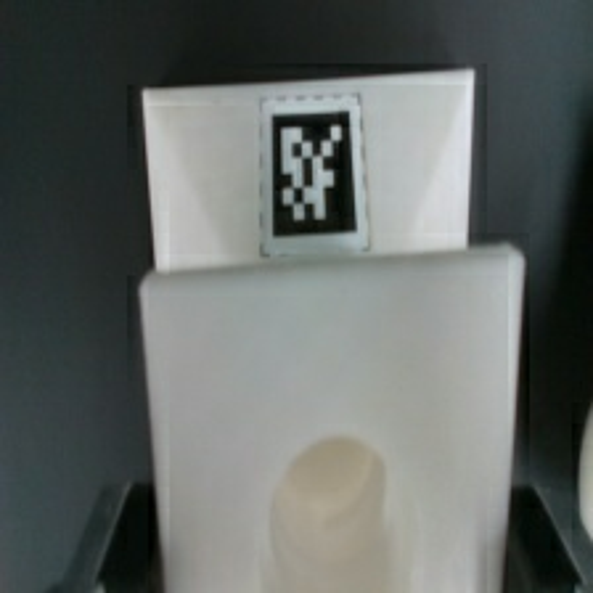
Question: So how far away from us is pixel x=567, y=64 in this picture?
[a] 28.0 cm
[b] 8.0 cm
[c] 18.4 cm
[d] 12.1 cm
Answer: [d] 12.1 cm

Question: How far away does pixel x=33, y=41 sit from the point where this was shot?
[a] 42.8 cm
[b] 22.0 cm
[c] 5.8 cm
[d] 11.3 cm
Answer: [d] 11.3 cm

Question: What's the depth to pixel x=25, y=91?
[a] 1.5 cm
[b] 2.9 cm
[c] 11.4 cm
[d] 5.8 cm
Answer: [c] 11.4 cm

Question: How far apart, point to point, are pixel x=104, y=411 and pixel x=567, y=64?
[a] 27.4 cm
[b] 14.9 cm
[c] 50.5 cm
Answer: [b] 14.9 cm

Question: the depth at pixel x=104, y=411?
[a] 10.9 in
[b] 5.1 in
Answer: [b] 5.1 in

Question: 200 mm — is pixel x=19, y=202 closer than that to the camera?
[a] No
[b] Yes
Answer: [b] Yes

